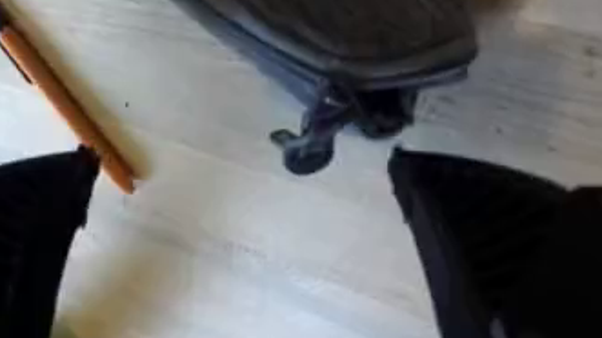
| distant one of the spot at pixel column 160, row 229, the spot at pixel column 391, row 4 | the spot at pixel column 160, row 229 |
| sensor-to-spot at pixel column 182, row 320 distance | 0.38 meters |
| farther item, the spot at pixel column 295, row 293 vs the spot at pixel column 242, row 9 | the spot at pixel column 295, row 293 |
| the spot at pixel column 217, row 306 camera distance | 0.36 meters |
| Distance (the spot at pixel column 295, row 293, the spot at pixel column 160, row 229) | 0.08 meters |
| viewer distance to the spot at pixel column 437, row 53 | 0.19 meters |
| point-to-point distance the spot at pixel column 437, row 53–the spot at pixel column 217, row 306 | 0.22 meters |
